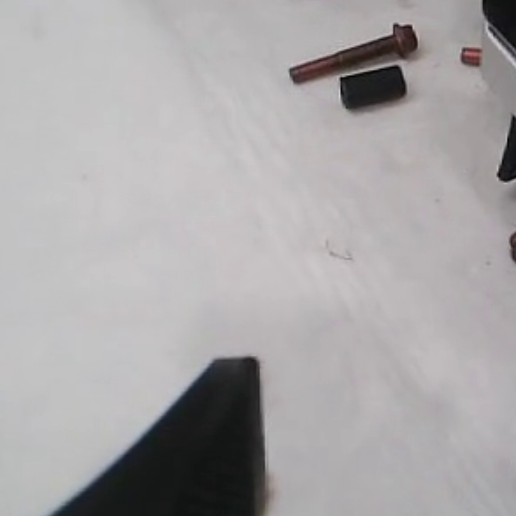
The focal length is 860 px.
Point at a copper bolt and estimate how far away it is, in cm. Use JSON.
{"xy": [402, 41], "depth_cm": 47.5}
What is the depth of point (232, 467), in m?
0.099
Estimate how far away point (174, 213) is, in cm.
42.3
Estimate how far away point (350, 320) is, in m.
0.391
